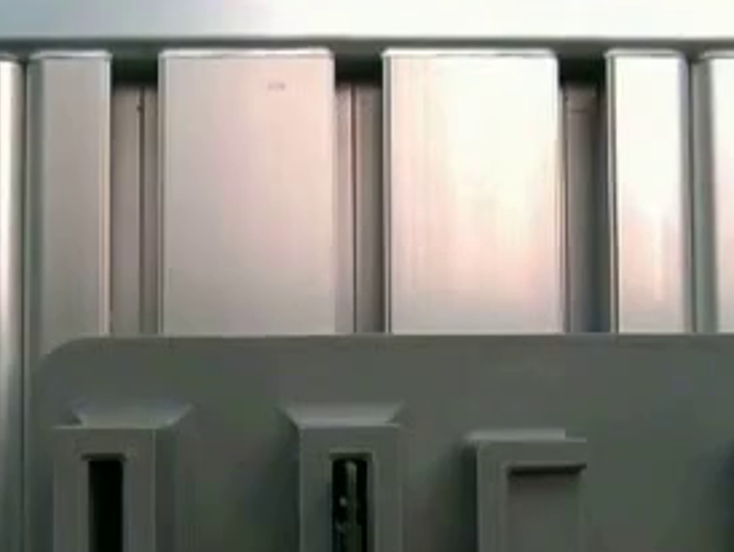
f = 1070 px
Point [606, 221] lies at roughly 194 mm from the camera.
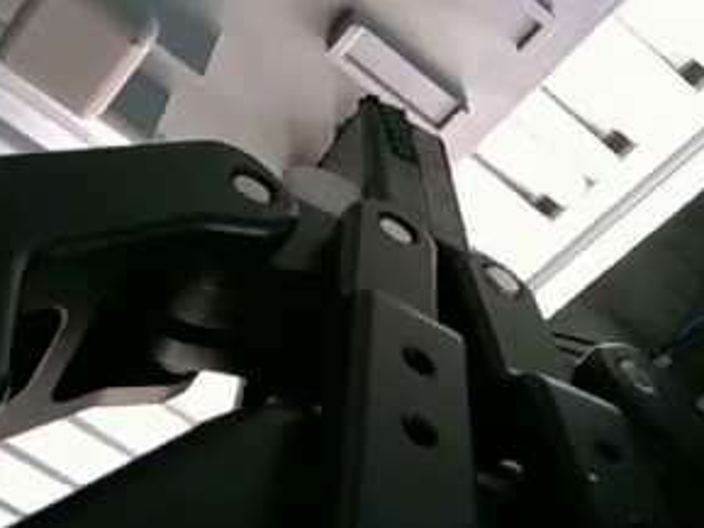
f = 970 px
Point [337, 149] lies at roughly 161 mm from the camera.
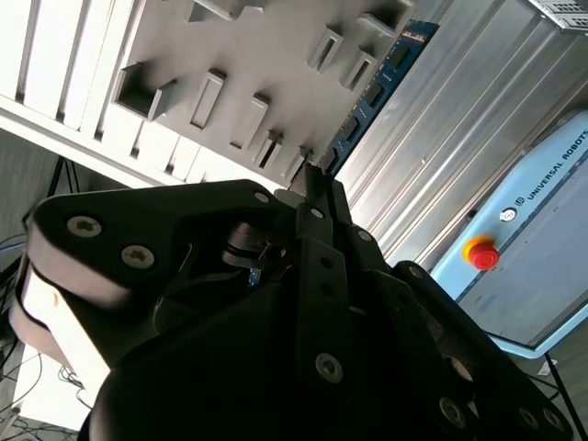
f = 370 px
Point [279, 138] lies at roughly 367 mm from the camera.
